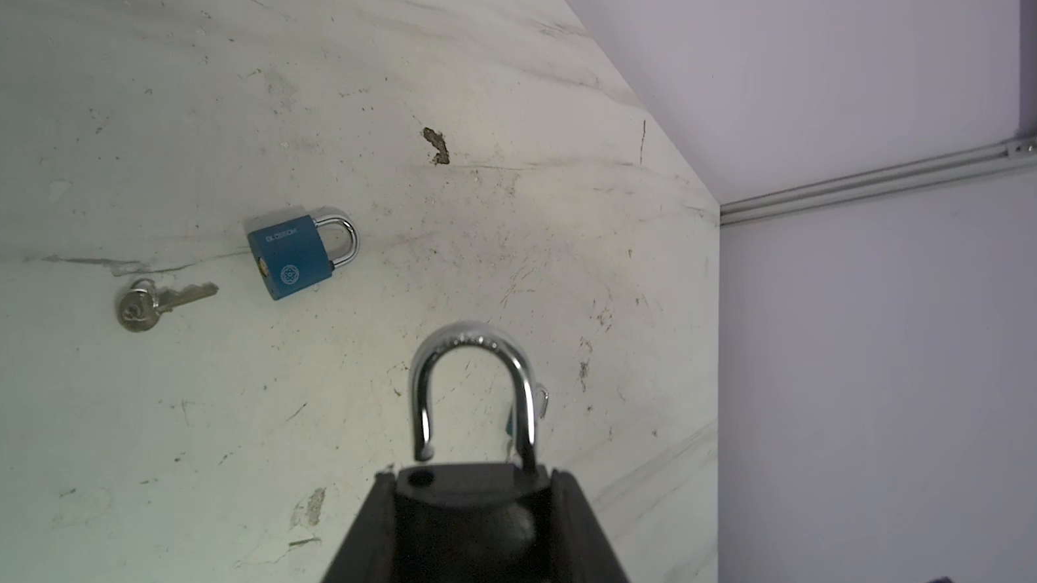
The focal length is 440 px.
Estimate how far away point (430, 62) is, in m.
0.36
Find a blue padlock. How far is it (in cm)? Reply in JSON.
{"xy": [289, 251], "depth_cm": 24.9}
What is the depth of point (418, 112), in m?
0.35
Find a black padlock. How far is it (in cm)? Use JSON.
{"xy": [473, 511], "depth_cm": 8.3}
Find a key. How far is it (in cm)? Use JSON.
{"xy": [145, 300], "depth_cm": 21.2}
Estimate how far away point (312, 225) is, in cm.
26.1
